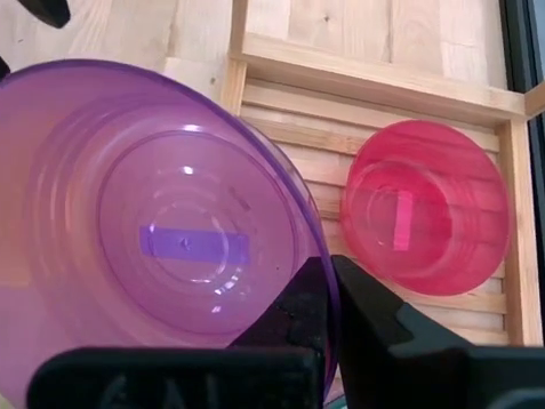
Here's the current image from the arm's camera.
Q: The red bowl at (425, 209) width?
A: 11.8 centimetres.
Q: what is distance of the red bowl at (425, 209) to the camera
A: 28.7 centimetres.
